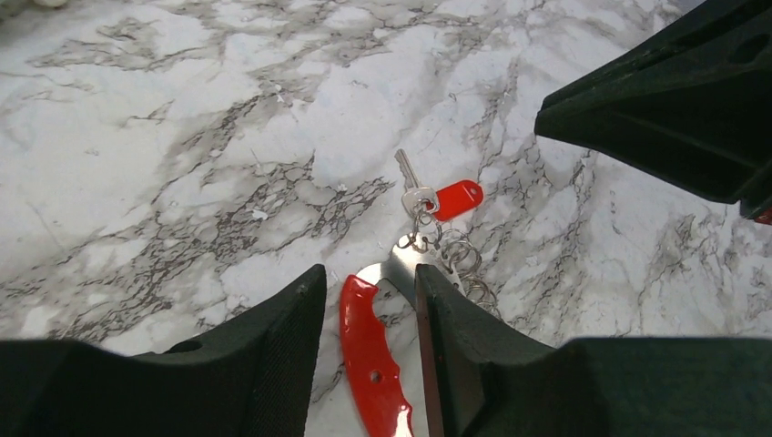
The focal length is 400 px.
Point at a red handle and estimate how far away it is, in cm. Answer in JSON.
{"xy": [384, 407], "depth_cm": 21.4}
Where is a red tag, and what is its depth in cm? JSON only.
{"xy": [462, 196], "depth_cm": 28.5}
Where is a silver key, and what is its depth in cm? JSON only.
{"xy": [419, 195], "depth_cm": 27.3}
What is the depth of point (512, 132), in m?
0.331
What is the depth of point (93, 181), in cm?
20.9
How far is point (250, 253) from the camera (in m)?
0.223
